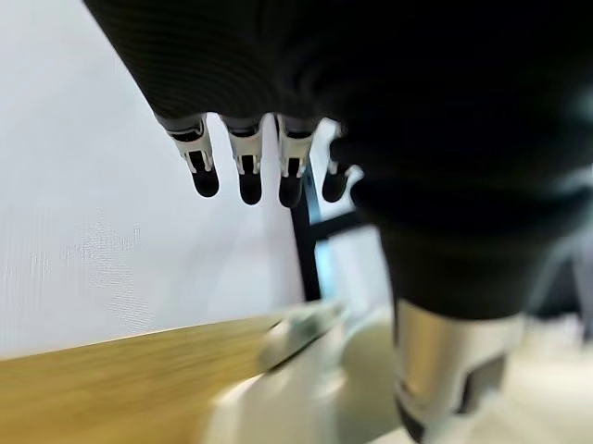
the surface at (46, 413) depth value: 14 centimeters
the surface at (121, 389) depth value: 16 centimeters
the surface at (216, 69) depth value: 7 centimeters
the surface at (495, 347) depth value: 7 centimeters
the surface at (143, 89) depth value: 8 centimeters
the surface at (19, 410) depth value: 13 centimeters
